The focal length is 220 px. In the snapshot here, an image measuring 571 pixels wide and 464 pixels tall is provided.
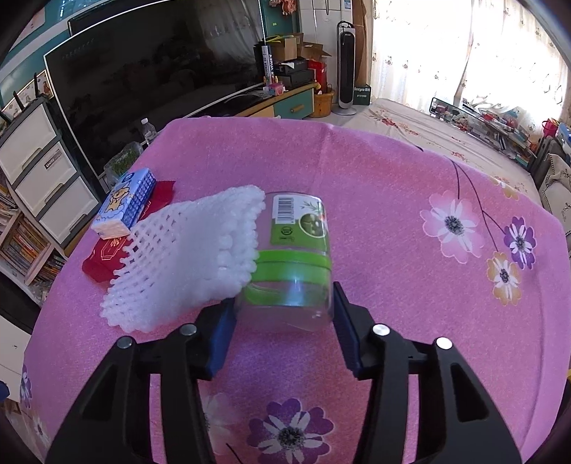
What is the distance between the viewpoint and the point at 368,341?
7.1 centimetres

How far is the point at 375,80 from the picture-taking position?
1895 millimetres

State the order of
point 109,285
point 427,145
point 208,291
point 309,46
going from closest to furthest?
1. point 208,291
2. point 109,285
3. point 427,145
4. point 309,46

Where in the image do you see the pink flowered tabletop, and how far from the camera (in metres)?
(394,228), 0.162 metres

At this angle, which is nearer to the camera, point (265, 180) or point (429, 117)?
point (265, 180)

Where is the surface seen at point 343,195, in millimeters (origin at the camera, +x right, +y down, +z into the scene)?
(50, -31, 183)

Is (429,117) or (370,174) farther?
(429,117)

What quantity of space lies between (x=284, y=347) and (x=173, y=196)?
0.582ft

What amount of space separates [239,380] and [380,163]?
20.9 centimetres

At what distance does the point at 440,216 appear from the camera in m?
0.166

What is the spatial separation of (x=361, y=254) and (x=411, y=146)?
5.16 inches

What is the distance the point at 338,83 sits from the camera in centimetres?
172.3

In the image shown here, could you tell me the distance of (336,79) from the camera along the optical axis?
1.708 m

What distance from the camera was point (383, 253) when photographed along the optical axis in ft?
0.492

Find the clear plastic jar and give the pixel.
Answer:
(291, 264)

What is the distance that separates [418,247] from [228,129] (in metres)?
0.242

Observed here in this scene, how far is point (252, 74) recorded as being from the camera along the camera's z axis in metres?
1.366

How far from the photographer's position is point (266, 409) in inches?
3.73

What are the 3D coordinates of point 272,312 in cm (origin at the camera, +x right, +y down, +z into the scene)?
(-0.6, 3.6, 9.4)
